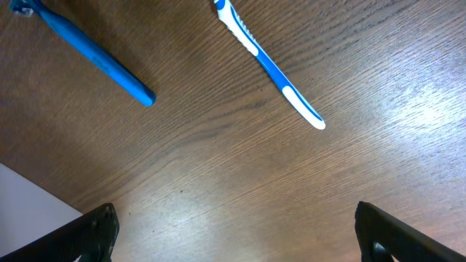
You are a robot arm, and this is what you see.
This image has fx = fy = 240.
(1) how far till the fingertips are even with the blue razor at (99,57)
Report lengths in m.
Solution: 0.11 metres
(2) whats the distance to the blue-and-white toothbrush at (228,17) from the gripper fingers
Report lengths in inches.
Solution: 5 inches
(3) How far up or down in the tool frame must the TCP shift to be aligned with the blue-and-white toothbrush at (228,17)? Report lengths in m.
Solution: up by 0.07 metres
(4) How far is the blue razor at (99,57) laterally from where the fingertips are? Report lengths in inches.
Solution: left by 4 inches
